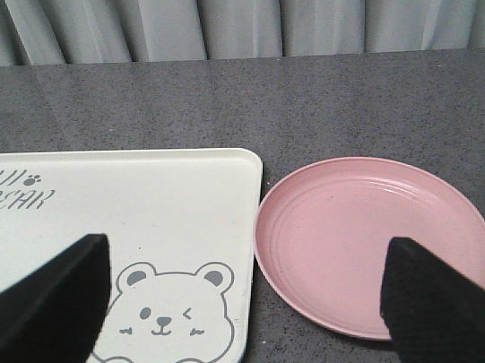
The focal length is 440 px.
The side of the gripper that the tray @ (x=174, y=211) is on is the left.
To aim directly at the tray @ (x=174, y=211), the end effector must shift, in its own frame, down.
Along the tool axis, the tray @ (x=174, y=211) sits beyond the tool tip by 305 mm.
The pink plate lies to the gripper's right.
